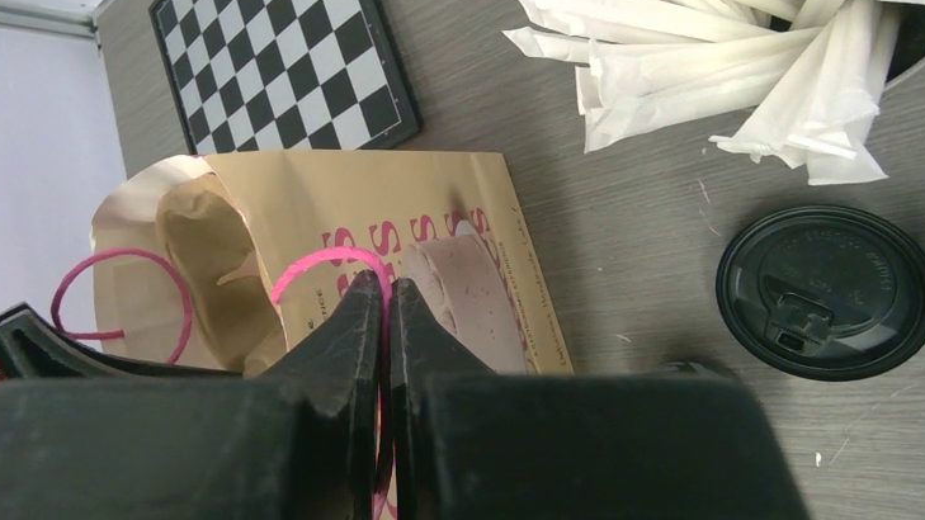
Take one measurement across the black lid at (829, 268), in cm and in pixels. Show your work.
Actual size ~ 9.2 cm
Opposite edges: (829, 207), (829, 379)
Size in the image = 379 - 207 = 172 px
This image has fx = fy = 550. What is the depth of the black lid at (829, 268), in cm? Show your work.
Depth = focal length * actual size / size in the image = 550 * 9.2 / 172 = 29.4 cm
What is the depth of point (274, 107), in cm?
55.5
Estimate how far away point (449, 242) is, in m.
0.30
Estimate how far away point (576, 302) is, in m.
0.40
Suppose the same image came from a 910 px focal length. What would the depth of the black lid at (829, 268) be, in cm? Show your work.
Depth = focal length * actual size / size in the image = 910 * 9.2 / 172 = 48.7 cm
